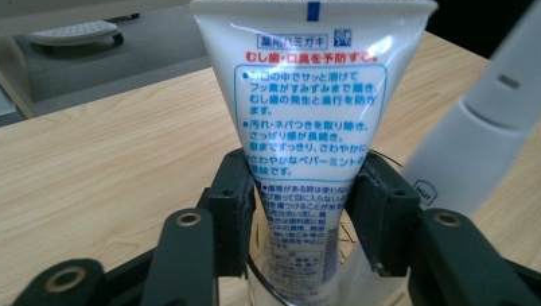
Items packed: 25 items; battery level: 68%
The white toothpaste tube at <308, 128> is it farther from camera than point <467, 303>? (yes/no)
yes
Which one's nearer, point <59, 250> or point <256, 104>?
point <256, 104>
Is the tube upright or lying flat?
Upright
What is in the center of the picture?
A white toothpaste tube
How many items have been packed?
25 items have been packed.
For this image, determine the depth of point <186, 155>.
About 25.9 centimetres from the camera.
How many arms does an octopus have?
Eight
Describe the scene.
A black gripper is around a white tube with blue and red Japanese text, above a light wood-grain surface. Another white object leans in from the right. A gray floor and part of a chair base are visible in the upper left.
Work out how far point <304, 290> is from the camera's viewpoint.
I'd estimate 10.9 centimetres.
